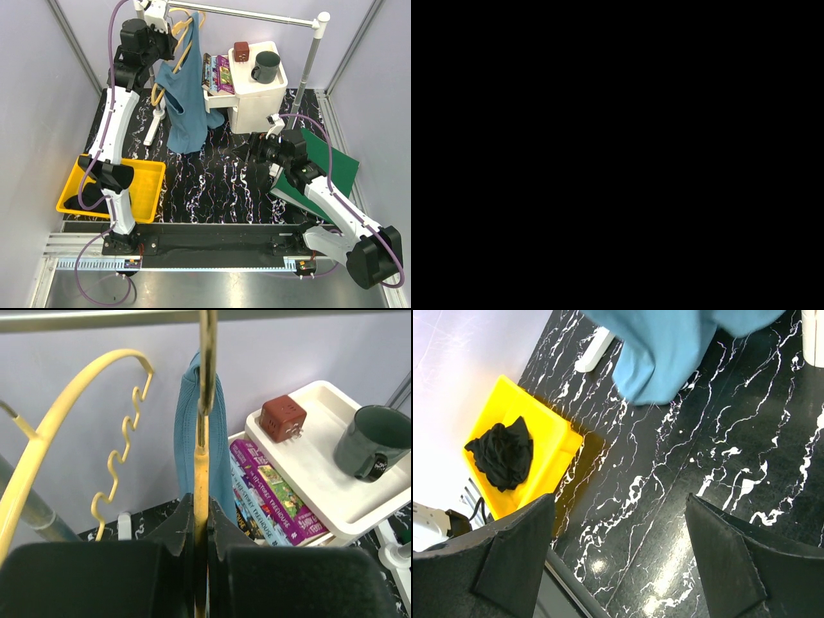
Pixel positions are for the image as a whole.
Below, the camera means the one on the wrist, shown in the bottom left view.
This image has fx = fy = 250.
depth to pixel 360,396	648 millimetres
pixel 339,442 depth estimate	410 millimetres
pixel 244,393 to pixel 350,403 dist	199 millimetres
estimated depth of pixel 244,393	461 millimetres
